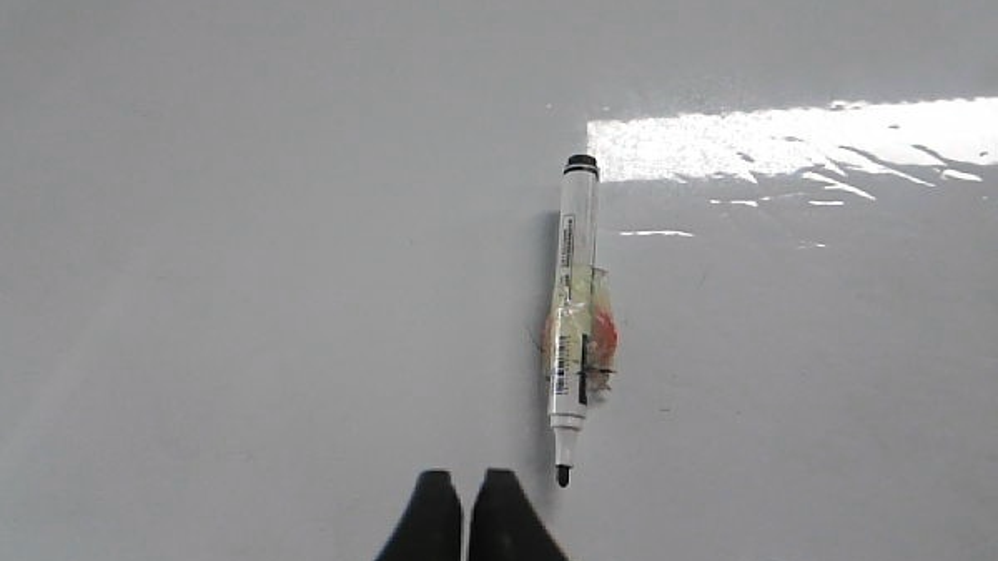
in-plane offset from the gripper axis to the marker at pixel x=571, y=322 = Right by 4 cm, then down by 5 cm.
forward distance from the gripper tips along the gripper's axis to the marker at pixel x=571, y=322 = 20 cm.
